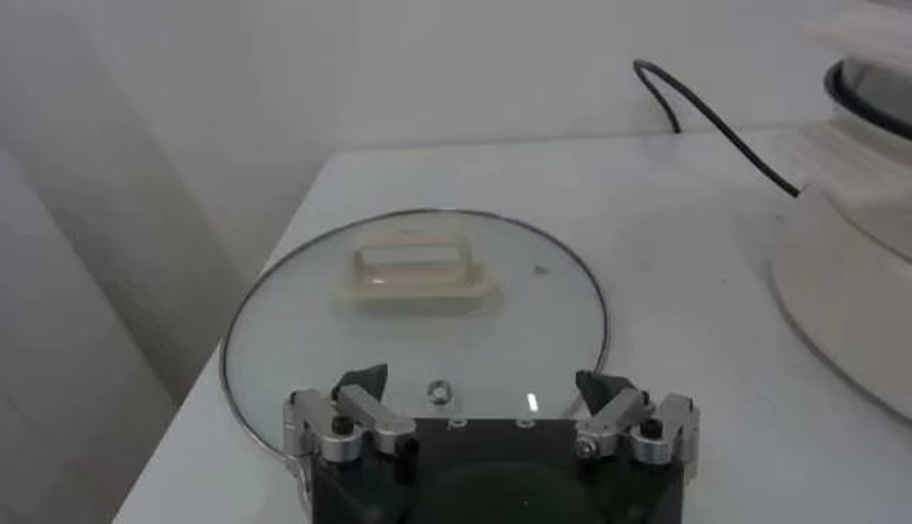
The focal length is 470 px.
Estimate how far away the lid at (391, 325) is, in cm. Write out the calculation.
True size ~ 28.1 cm
Opposite edges: (222, 348), (603, 298)
Size in pixels = sqrt((603 - 222)**2 + (348 - 298)**2) = 384 px
Depth = focal length * true size / size in pixels = 470 * 28.1 / 384 = 34.4 cm
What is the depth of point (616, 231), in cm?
42.8
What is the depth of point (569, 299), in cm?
35.0
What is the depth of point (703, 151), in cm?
54.6
